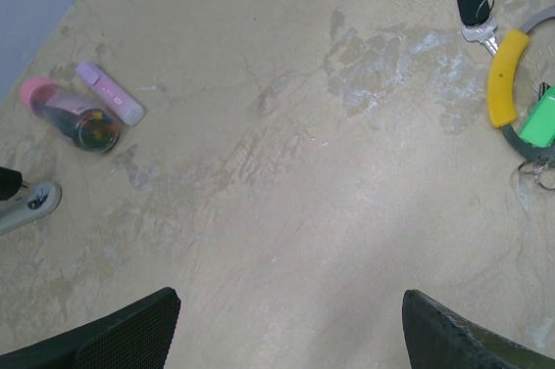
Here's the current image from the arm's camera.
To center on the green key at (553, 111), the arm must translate right.
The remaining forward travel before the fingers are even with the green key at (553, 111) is 15.3 centimeters.
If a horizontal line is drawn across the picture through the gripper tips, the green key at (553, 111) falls above it.
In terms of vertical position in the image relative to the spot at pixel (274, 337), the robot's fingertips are further up.
